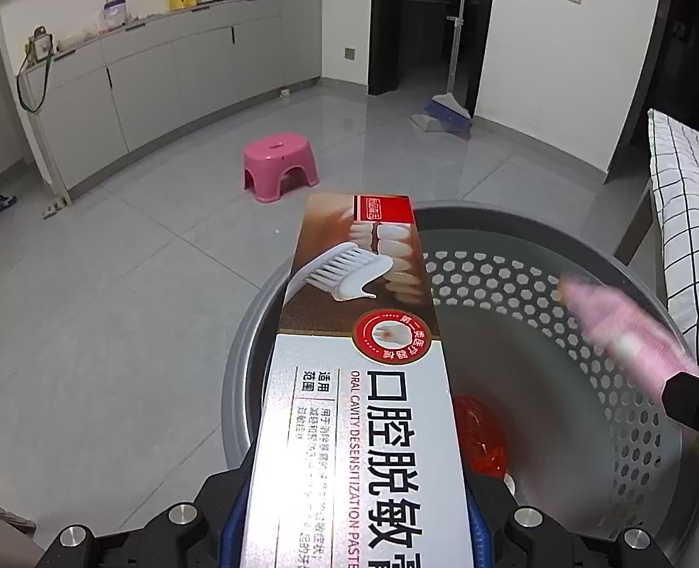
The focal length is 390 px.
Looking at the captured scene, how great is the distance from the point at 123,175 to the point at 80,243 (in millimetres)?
586

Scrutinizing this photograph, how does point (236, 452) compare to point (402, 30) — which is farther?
point (402, 30)

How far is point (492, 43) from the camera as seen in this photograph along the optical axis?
1.869m

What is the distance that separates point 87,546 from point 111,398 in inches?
42.86

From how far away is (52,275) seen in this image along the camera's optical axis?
1.281m

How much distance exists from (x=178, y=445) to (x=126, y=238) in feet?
3.219

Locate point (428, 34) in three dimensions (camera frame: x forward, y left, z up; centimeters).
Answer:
(272.0, -63.1, 213.3)

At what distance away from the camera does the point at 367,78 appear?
2602mm

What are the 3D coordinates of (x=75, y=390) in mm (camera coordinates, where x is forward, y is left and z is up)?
(915, 831, -282)

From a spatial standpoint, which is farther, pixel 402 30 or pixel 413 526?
pixel 402 30

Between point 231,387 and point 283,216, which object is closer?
point 231,387

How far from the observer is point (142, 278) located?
1241 millimetres

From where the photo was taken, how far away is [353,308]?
0.412 ft

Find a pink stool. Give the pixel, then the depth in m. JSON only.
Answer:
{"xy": [280, 166], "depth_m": 1.502}

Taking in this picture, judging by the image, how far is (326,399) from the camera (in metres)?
0.097

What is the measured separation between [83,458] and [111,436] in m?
0.110

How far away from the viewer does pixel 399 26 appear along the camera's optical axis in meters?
2.399

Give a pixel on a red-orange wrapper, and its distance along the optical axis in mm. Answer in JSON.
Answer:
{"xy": [482, 439], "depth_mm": 312}

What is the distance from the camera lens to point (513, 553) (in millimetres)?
59

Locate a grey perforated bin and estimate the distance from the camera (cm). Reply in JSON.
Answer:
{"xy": [482, 219], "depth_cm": 25.7}
